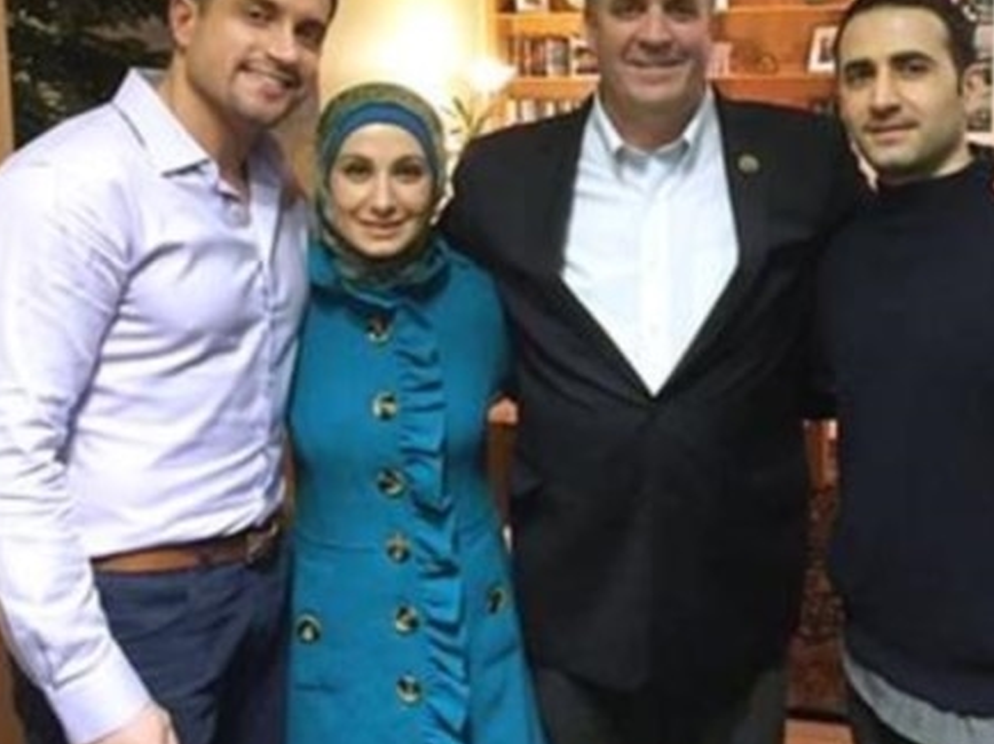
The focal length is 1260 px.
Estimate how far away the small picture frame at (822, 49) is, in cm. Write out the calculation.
Edge pixels: (824, 25), (819, 73)
True size ~ 24.1 cm
Size in pixels = sqrt((824 - 819)**2 + (73 - 25)**2) = 48 px
Distance from the camera = focal length * true size / size in pixels = 1260 * 24.1 / 48 = 632.6 cm
